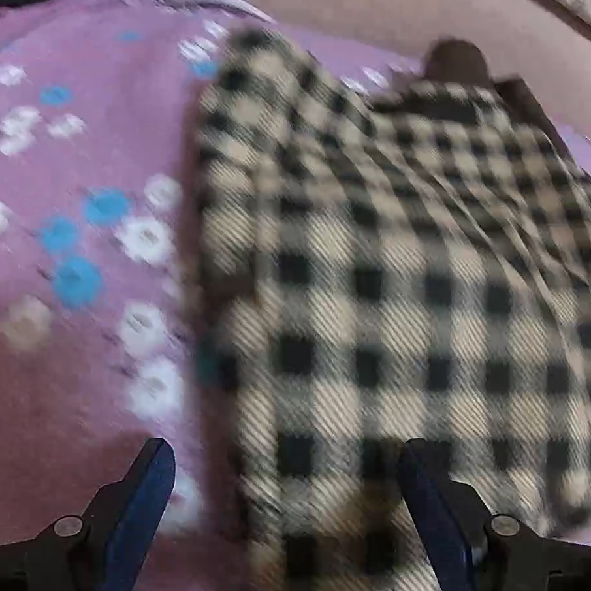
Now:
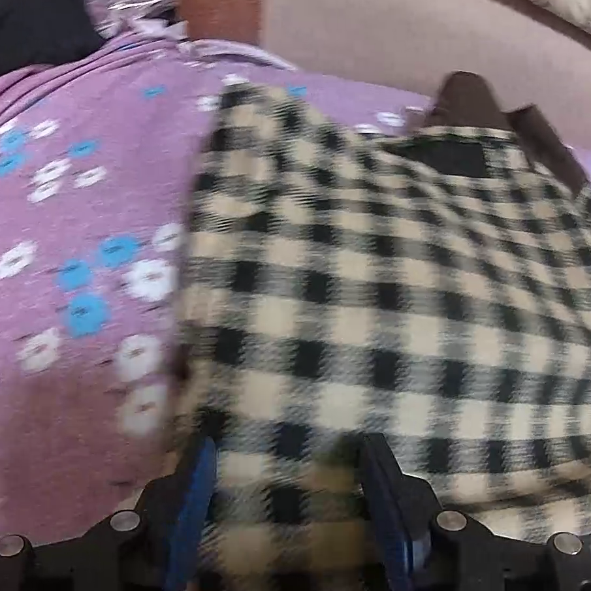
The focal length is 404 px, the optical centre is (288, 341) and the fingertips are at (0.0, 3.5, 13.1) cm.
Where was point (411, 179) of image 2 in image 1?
[409, 143]
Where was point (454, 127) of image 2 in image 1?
[447, 94]
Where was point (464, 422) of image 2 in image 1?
[480, 401]
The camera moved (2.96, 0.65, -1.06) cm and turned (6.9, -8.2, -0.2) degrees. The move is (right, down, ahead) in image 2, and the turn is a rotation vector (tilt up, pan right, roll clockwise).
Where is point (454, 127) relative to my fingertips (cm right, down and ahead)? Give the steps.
In image 1: (447, 94)
Lens distortion: too large to triangulate
Depth ≈ 24.0 cm
Right of the camera ≈ 11.8 cm
Down from the camera ≈ -15.2 cm
From the fingertips = (right, down, depth) − fingertips = (11.8, -15.2, 24.0) − (0.0, 3.5, 13.1) = (11.8, -18.7, 10.9) cm
Between the fingers? no
